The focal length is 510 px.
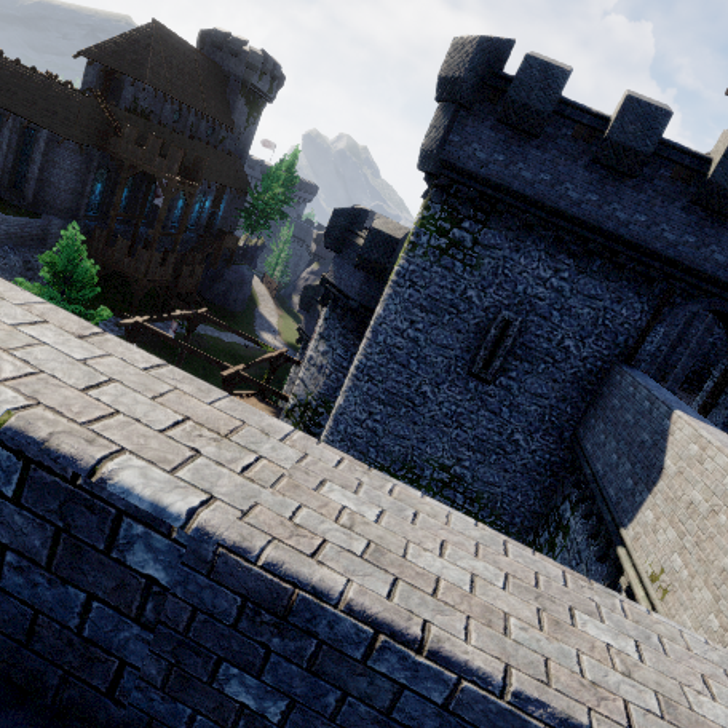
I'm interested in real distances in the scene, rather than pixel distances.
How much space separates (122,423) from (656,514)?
9715 mm

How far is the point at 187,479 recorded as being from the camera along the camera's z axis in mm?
1895

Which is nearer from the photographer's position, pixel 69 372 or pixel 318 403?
pixel 69 372

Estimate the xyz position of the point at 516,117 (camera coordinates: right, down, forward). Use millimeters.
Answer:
(4443, -7134, 14537)

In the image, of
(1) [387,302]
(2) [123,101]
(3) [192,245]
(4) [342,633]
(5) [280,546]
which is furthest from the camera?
(3) [192,245]

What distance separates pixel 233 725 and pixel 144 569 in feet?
2.10

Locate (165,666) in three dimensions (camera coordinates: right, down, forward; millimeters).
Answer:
(-697, 1070, 1851)

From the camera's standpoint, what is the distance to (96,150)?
3990 centimetres

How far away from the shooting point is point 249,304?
69.3 metres

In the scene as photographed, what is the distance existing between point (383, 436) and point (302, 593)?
16.8 meters

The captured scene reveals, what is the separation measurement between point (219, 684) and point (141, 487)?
2.42ft

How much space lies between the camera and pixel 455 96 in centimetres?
1498

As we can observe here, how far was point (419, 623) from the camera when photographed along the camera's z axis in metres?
1.67

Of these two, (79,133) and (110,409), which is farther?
(79,133)

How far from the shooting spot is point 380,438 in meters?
18.4

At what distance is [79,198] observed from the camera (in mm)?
41011

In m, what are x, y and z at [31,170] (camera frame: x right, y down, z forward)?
(-24.53, -14.39, 39.30)

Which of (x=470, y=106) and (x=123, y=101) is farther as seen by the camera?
(x=123, y=101)

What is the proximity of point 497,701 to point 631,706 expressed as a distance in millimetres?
528

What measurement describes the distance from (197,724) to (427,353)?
15.8m

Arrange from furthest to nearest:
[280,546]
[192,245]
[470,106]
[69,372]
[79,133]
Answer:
[192,245] > [79,133] > [470,106] > [69,372] > [280,546]

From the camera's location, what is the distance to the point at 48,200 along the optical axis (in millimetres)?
39654

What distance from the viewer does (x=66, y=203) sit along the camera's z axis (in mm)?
40162
